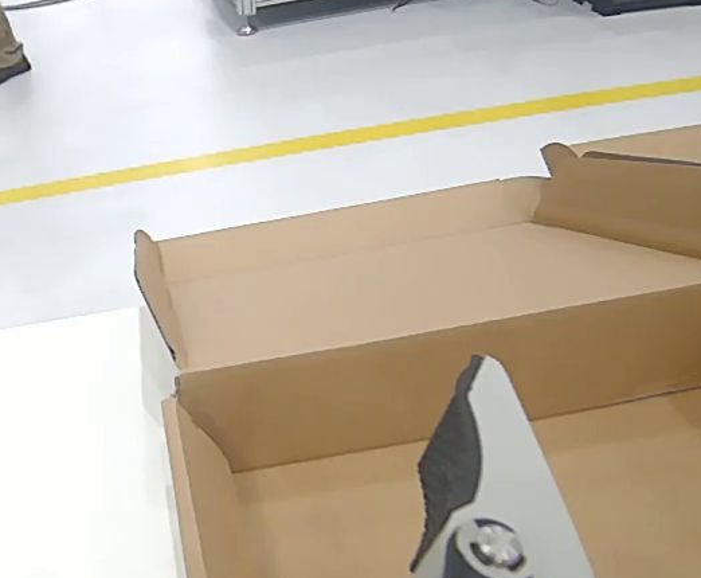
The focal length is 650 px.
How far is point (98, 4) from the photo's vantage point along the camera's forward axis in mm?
3292

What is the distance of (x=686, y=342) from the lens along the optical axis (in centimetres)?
40.7

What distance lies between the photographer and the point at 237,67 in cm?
256.8

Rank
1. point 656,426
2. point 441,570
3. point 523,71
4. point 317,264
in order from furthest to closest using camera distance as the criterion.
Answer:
point 523,71 > point 317,264 > point 656,426 > point 441,570

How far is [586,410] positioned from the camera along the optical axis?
404 millimetres

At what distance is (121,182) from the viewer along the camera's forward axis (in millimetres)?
1919

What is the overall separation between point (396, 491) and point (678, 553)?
0.403ft

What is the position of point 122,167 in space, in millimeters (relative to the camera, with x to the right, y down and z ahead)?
(-702, -398, 1987)

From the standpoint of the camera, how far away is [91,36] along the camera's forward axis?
294.1cm

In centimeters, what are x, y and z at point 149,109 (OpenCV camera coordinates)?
(-71.1, -67.0, 231.7)

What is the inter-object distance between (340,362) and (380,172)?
1658mm

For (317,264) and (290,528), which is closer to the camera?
(290,528)

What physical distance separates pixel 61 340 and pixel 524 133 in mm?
1891

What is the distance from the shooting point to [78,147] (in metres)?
2.103

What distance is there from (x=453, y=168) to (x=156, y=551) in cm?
176.4

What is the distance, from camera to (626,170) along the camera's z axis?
503mm

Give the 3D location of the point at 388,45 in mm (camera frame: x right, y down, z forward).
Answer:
(137, -936, 2693)

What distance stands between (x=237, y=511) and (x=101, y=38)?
3.102m

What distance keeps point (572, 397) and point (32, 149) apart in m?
2.151

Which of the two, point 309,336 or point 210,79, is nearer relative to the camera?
point 309,336

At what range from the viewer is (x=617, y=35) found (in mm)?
2709

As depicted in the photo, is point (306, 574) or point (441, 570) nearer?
point (441, 570)

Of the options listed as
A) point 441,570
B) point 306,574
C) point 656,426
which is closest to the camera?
point 441,570
